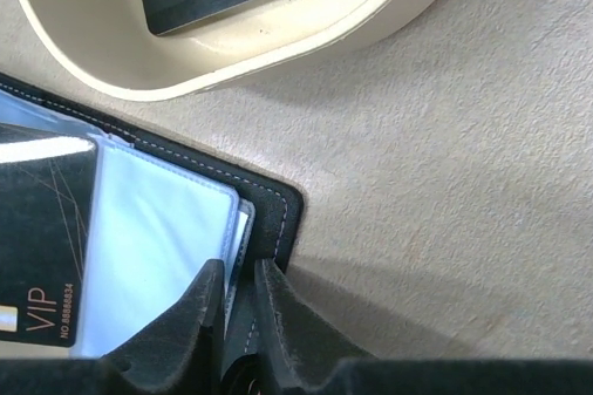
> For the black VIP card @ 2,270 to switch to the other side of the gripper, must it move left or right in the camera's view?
right
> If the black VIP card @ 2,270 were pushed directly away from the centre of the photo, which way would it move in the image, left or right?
left
